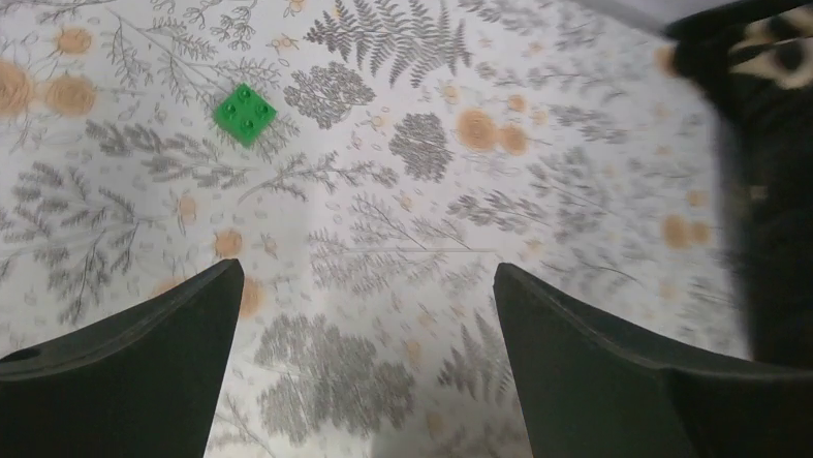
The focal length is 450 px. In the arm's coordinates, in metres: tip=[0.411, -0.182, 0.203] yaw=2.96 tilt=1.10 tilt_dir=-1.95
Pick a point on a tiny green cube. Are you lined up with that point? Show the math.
Tiny green cube: at (245, 114)
Going straight down, the gripper lands at: (276, 286)
Gap right in the picture ≈ -0.031 m
Gap up in the picture ≈ 0.119 m
Picture right, in the arm's axes = (cos(yaw), sin(yaw)) = (cos(2.96), sin(2.96)) = (-0.984, 0.181)
Picture up, in the arm's axes = (-sin(yaw), cos(yaw)) = (-0.181, -0.984)
Move = gap right × picture right + gap up × picture up = -0.031 × (-0.984, 0.181) + 0.119 × (-0.181, -0.984) = (0.009, -0.123) m
Goal = tip + move = (0.411, -0.182) + (0.009, -0.123) = (0.420, -0.305) m
Distance to move = √(0.009² + (-0.123)²) = 0.123 m
Lined up (within 0.02 m)? 0.123 ≥ 0.02, so no
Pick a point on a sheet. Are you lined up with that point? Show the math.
Sheet: at (486, 138)
Going straight down, the gripper lands at: (276, 286)
Gap right in the picture ≈ 0.184 m
Gap up in the picture ≈ 0.138 m
Picture right, in the arm's axes = (cos(yaw), sin(yaw)) = (cos(2.96), sin(2.96)) = (-0.984, 0.181)
Picture up, in the arm's axes = (-sin(yaw), cos(yaw)) = (-0.181, -0.984)
Move = gap right × picture right + gap up × picture up = 0.184 × (-0.984, 0.181) + 0.138 × (-0.181, -0.984) = (-0.206, -0.102) m
Goal = tip + move = (0.411, -0.182) + (-0.206, -0.102) = (0.205, -0.284) m
Distance to move = √((-0.206)² + (-0.102)²) = 0.230 m
Lined up (within 0.02 m)? 0.230 ≥ 0.02, so no
